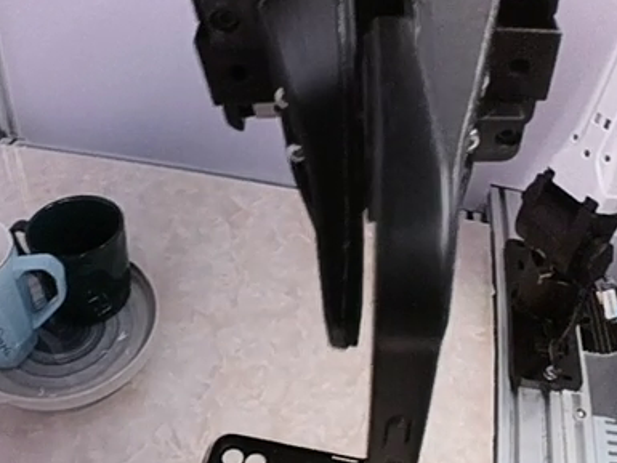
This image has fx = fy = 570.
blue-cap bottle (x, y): not found
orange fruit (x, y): orange fruit not visible
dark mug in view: yes
